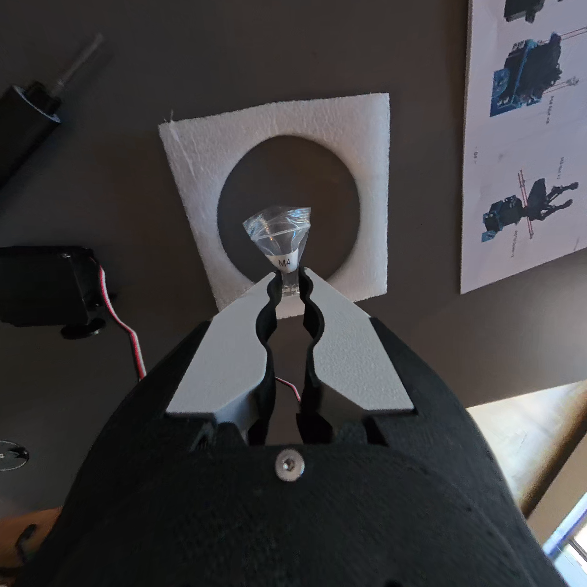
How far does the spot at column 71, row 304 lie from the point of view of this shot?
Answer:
0.132 meters.
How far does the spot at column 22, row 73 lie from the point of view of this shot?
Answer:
0.107 meters.
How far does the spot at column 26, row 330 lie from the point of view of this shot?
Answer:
0.151 meters.
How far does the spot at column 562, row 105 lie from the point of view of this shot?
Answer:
0.157 meters.
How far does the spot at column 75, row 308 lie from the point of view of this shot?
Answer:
0.133 meters.
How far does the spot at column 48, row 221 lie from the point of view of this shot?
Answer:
0.131 meters.
